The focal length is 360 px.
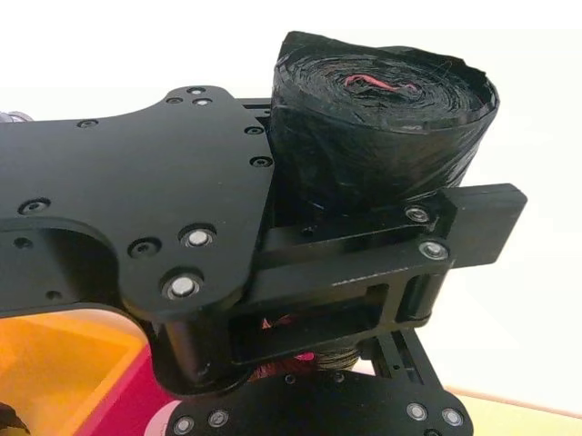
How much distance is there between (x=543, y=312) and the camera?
0.24m

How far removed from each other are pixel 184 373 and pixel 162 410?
228 millimetres

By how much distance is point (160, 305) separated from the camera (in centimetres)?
5.5

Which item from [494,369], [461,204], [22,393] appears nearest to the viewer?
[461,204]

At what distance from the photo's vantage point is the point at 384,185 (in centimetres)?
8.3

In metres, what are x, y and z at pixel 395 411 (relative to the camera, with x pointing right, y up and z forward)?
(0.029, -0.054, 0.099)

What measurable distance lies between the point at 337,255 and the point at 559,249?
0.666ft

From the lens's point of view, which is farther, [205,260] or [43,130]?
[43,130]

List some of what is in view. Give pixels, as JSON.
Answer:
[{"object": "roll", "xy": [382, 136]}]

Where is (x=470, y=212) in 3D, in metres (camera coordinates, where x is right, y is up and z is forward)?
(0.043, 0.001, 0.086)

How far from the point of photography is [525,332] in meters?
0.25

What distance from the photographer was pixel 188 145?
0.09 m

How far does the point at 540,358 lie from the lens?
0.25m

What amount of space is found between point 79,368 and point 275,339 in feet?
1.21

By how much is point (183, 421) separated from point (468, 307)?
217mm

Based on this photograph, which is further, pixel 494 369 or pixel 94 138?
pixel 494 369

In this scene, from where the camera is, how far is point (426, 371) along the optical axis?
0.12 meters

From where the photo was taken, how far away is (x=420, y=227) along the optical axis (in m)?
0.08
